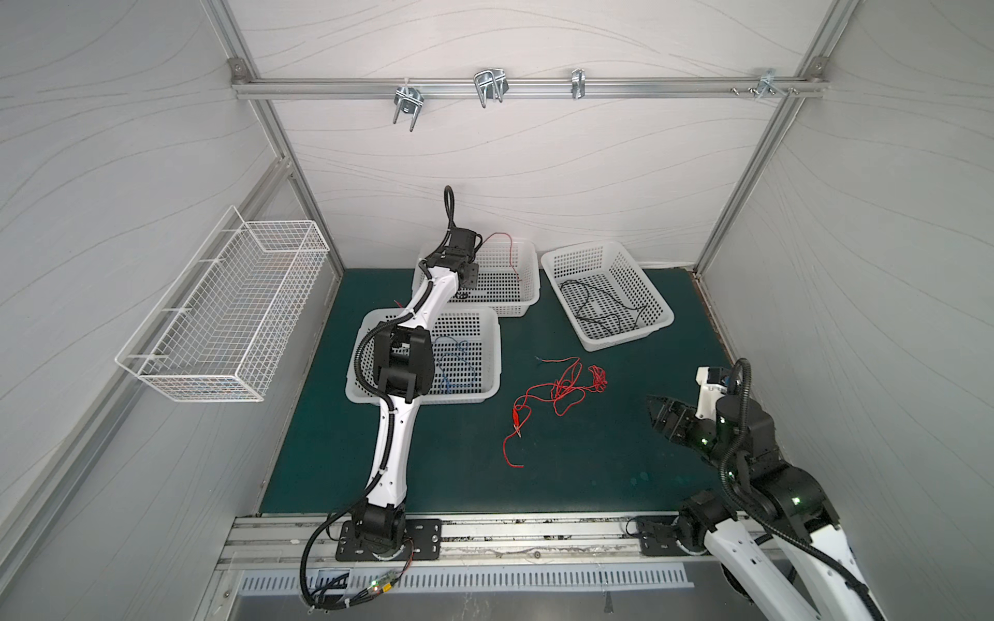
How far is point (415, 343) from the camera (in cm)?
62.9
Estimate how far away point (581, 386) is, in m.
0.941
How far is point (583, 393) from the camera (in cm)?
93.5
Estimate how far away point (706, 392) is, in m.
0.645
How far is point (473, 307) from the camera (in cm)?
99.7
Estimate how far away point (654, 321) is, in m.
1.053
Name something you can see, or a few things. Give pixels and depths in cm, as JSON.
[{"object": "black cable", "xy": [599, 305], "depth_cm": 114.3}, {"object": "white basket", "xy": [578, 275], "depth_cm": 122.0}]
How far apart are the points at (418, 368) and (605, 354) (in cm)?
57.6
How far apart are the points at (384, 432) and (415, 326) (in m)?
0.191
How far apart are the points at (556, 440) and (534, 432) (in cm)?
6.3
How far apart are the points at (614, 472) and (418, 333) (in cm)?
54.4
